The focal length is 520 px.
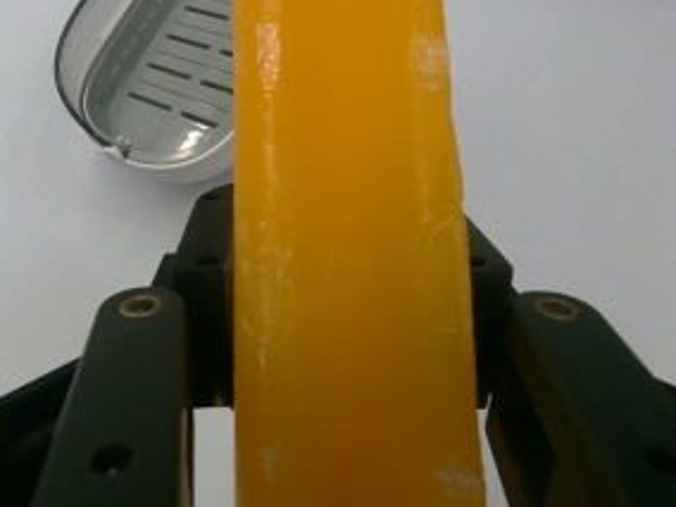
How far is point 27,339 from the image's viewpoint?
221mm

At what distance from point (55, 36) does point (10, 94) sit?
0.039 metres

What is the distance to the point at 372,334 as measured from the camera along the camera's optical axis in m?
0.073

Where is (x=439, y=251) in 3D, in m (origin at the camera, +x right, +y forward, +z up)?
(0.014, 0.076, 0.000)

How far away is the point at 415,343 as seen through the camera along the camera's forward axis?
0.241 feet

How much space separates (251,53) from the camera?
0.253ft

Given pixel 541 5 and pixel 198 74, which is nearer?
pixel 198 74

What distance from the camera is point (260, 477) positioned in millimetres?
69

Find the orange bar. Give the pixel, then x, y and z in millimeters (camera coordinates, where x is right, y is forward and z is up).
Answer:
(351, 251), at (2, 74, 0)

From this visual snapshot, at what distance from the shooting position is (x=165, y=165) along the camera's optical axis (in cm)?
19.7

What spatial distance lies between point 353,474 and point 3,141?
254 millimetres

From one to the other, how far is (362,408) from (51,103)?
248mm

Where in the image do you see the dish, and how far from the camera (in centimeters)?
[153,72], 21.9 centimeters

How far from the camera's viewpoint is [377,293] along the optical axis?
2.90 inches

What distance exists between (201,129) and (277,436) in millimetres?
161

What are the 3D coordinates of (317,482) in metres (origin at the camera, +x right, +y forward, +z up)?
(-0.003, 0.070, -0.031)

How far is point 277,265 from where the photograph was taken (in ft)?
0.238

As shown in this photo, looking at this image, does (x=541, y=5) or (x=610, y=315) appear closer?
(x=610, y=315)

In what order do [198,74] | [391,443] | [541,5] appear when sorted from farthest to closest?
[541,5] > [198,74] > [391,443]
